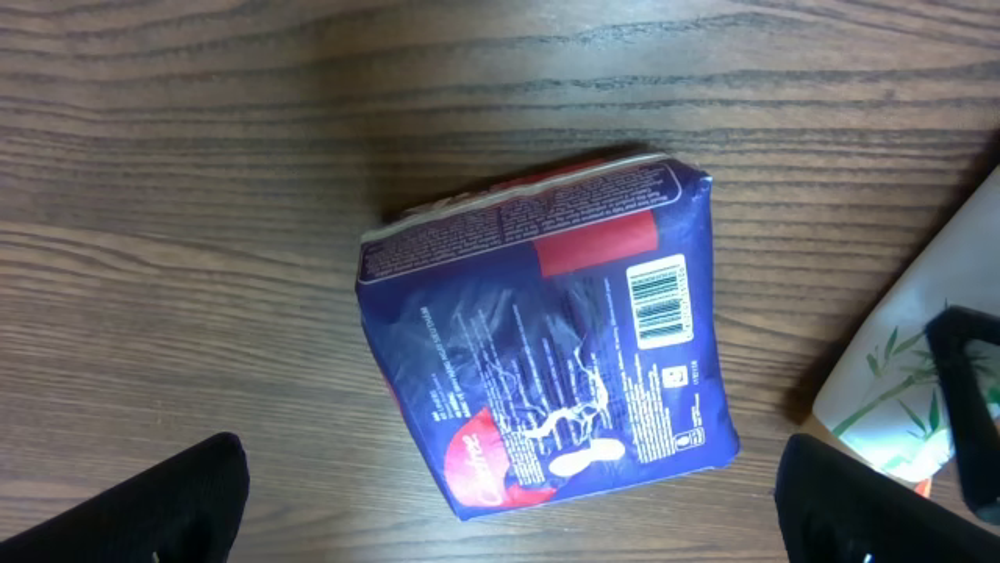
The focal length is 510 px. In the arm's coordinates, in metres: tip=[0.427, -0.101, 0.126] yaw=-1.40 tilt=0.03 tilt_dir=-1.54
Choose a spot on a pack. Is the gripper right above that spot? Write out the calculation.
Pack: at (536, 282)
Spot straight below the gripper: (493, 286)
Gap right in the image ~ 0.013 m
Gap up in the image ~ 0.001 m
Image right, in the arm's axes = (cos(yaw), sin(yaw)) = (cos(-1.40), sin(-1.40)) = (0.170, -0.985)
Image up, in the arm's axes = (-sin(yaw), cos(yaw)) = (0.985, 0.170)
Move = gap right * image right + gap up * image up = 0.013 * (0.170, -0.985) + 0.001 * (0.985, 0.170) = (0.003, -0.013) m
Goal = tip + move = (0.427, -0.101) + (0.003, -0.013) = (0.430, -0.114) m
Distance to move = sqrt(0.003**2 + (-0.013)**2) = 0.013 m
Lined up (within 0.02 m)? 0.013 < 0.02, so yes
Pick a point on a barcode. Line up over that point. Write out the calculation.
Barcode: at (658, 279)
Spot straight below the gripper: (493, 286)
Gap right in the image ~ 0.052 m
Gap up in the image ~ 0.002 m
Image right, in the arm's axes = (cos(yaw), sin(yaw)) = (cos(-1.40), sin(-1.40)) = (0.170, -0.985)
Image up, in the arm's axes = (-sin(yaw), cos(yaw)) = (0.985, 0.170)
Move = gap right * image right + gap up * image up = 0.052 * (0.170, -0.985) + 0.002 * (0.985, 0.170) = (0.011, -0.051) m
Goal = tip + move = (0.427, -0.101) + (0.011, -0.051) = (0.438, -0.152) m
Distance to move = sqrt(0.011**2 + (-0.051)**2) = 0.052 m
Lined up before moving (within 0.02 m)? 0.052 >= 0.02, so no
